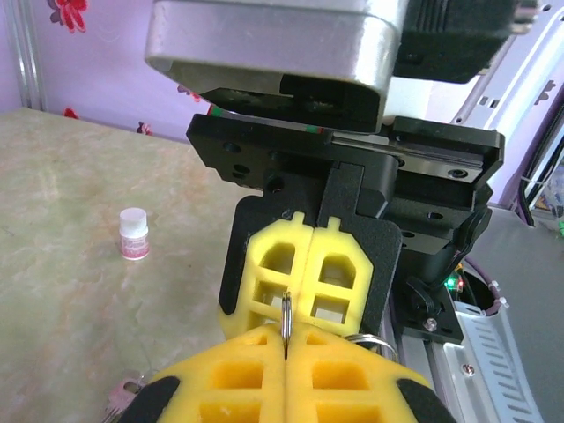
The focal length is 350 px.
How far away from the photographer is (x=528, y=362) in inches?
13.44

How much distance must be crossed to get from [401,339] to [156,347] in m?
0.229

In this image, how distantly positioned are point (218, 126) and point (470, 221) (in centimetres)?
29.9

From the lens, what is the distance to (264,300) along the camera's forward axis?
11.4 cm

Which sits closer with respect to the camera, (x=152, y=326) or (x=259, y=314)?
(x=259, y=314)

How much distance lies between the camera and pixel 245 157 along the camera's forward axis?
0.400 feet

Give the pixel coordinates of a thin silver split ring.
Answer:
(286, 310)

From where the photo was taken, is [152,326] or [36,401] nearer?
[36,401]

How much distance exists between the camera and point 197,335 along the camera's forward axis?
0.995 ft

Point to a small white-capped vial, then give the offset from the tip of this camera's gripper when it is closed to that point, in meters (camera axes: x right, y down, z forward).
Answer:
[132, 233], offset (-0.155, -0.006, 0.260)

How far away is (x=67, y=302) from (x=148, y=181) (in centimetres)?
25.3

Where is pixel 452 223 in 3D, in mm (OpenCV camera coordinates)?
(67, 5, 136)

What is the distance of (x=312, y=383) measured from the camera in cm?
6.3

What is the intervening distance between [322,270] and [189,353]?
22.4 cm

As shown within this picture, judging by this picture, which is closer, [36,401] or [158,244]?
[36,401]

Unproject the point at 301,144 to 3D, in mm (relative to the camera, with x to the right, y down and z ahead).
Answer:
(6, -22, 112)

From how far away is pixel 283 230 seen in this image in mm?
108

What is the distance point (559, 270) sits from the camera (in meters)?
0.505

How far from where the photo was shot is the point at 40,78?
0.728m
